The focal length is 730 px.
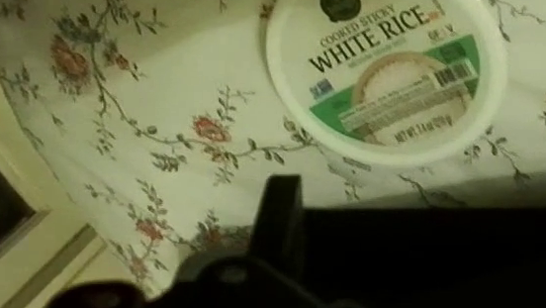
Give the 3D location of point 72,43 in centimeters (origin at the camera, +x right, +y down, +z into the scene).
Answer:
(-13.7, -7.7, 52.0)

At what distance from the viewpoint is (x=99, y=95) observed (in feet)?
1.73

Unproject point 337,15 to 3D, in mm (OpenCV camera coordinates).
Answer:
(36, -77, 399)

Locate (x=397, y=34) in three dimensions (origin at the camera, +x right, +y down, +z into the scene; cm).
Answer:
(6.9, -6.6, 39.4)

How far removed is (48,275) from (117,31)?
378 millimetres

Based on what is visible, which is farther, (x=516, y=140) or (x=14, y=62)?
(x=14, y=62)

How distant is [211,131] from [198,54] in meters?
0.06

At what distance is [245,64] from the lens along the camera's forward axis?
45.6 cm

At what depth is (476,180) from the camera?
445 millimetres

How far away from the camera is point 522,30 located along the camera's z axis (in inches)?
14.81

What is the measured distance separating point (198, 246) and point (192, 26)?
0.626ft

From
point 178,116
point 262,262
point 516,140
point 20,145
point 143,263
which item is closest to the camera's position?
point 262,262

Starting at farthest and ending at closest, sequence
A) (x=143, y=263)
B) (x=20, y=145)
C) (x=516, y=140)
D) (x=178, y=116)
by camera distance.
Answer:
(x=20, y=145), (x=143, y=263), (x=178, y=116), (x=516, y=140)

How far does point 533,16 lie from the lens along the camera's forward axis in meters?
0.37

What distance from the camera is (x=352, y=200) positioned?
48.7cm

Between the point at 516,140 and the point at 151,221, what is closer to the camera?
the point at 516,140

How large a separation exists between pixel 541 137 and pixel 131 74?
0.27 metres

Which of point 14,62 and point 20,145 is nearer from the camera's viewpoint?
point 14,62

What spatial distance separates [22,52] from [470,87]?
1.118ft

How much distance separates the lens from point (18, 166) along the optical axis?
0.82m

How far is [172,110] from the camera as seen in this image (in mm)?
504

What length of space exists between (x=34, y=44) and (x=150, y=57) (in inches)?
4.43

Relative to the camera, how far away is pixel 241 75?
1.516 ft
